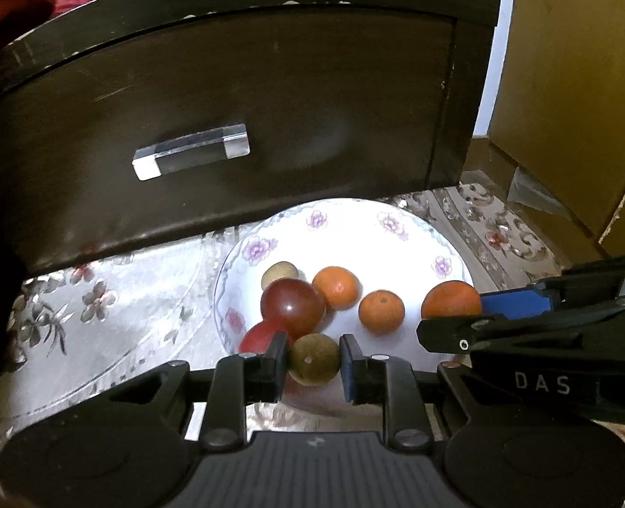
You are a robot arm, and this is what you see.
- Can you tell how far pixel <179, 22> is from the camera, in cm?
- ~16.1 cm
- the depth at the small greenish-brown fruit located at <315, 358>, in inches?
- ~5.2 in
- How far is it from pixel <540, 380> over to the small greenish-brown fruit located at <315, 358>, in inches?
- ~3.5 in
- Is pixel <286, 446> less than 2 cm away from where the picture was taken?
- nope
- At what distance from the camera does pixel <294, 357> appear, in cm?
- ~13.4 cm
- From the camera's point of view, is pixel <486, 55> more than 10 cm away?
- yep
